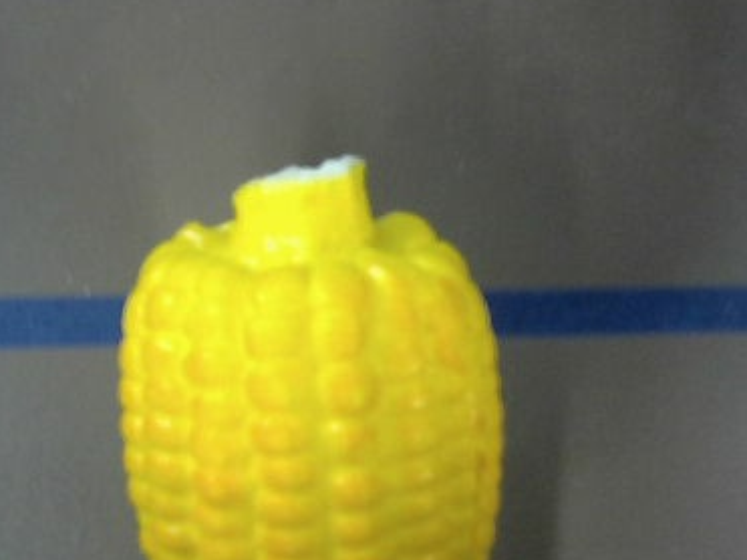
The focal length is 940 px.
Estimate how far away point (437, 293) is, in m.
0.111
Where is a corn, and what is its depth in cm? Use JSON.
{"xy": [309, 375], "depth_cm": 10.6}
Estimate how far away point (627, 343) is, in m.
0.196
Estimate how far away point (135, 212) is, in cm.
18.1
